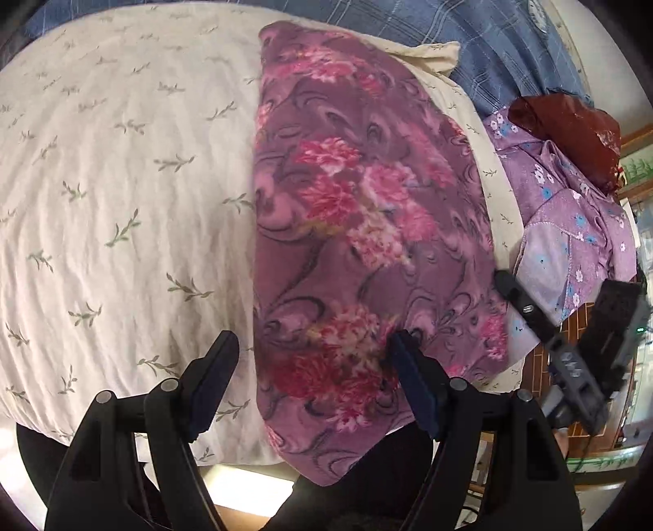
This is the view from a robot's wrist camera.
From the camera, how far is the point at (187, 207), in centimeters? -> I'd say 12.6 centimeters.
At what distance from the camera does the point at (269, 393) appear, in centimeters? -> About 10.8 centimeters.
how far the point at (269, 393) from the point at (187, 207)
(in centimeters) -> Around 10.9 centimeters, point to point.
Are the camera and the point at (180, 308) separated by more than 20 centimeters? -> no
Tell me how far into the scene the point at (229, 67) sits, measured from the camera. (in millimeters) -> Estimated at 154 millimeters.
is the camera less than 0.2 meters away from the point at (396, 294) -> yes
